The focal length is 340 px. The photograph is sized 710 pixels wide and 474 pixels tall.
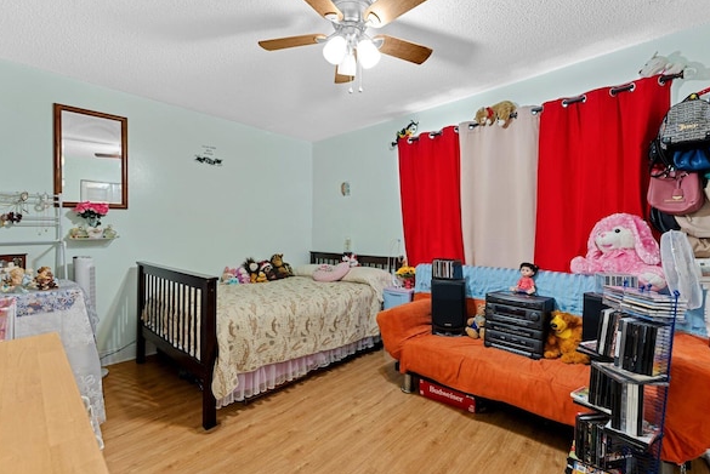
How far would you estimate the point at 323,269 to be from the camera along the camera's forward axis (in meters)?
3.63

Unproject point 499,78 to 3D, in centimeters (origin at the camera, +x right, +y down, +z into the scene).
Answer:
(114, -125, 267)

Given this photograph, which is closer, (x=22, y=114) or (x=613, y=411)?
(x=613, y=411)

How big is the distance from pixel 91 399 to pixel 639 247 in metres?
3.32

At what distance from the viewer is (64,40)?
219 centimetres

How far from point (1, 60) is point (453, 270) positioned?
11.7ft

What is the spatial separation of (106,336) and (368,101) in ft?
10.00

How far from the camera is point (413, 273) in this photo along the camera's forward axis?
3122 mm

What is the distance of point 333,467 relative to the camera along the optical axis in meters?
1.72

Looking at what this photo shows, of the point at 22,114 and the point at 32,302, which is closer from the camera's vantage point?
the point at 32,302

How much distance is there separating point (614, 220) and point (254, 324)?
2.39m

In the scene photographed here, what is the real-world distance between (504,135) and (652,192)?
41.7 inches

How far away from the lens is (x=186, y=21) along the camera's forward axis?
1.97m

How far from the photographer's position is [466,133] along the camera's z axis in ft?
9.47

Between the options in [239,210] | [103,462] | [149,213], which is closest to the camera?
[103,462]

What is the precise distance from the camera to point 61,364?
0.90 meters

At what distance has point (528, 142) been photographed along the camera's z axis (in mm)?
2545

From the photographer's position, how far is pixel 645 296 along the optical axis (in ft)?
4.55

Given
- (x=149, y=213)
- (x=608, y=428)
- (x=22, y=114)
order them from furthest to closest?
(x=149, y=213), (x=22, y=114), (x=608, y=428)

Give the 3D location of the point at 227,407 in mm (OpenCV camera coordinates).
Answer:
(-843, 1136, 2310)

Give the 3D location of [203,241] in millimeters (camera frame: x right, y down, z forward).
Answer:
(-1530, 47, 3514)

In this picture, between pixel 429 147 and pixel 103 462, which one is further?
pixel 429 147

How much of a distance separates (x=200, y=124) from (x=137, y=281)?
163 cm
